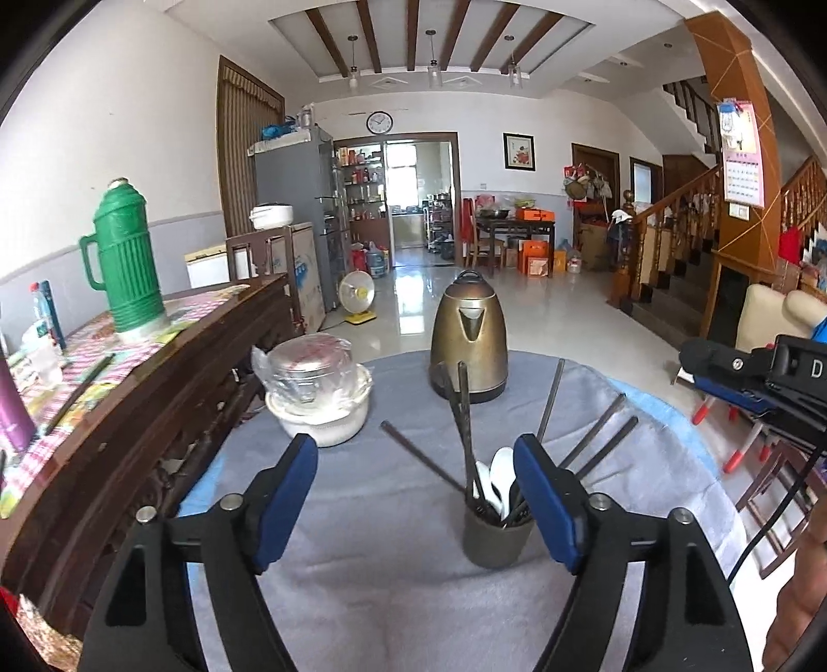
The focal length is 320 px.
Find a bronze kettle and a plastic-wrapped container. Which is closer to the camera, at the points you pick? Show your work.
Bronze kettle: at (468, 341), depth ≈ 52.9 cm
Plastic-wrapped container: at (307, 372), depth ≈ 42.7 cm
Compare the depths: 42.7 < 52.9
Closer to the camera: plastic-wrapped container
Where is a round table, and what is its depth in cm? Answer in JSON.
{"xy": [372, 569], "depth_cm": 29.7}
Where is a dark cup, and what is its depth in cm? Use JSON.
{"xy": [496, 538], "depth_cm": 25.6}
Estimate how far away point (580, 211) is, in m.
4.035
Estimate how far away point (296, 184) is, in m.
2.348
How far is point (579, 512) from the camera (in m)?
0.072
